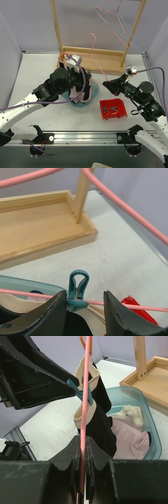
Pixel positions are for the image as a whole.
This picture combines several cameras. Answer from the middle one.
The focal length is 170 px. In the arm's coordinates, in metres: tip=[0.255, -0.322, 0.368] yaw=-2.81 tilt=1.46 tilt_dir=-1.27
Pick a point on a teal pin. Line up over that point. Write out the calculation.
Teal pin: at (77, 290)
Spot straight below the gripper: (82, 301)
Error right in the picture ≈ -0.005 m
Error up in the picture ≈ 0.010 m
Picture right, in the arm's axes = (cos(yaw), sin(yaw)) = (cos(-2.81), sin(-2.81)) = (-0.946, -0.326)
Picture up, in the arm's axes = (-sin(yaw), cos(yaw)) = (0.326, -0.946)
Move = error right × picture right + error up × picture up = -0.005 × (-0.946, -0.326) + 0.010 × (0.326, -0.946) = (0.008, -0.008) m
New position = tip + move = (0.255, -0.322) + (0.008, -0.008) = (0.263, -0.330) m
Length of the move = √(0.008² + (-0.008)²) = 0.011 m
Already lined up (within 0.02 m)? 0.011 < 0.02, so yes
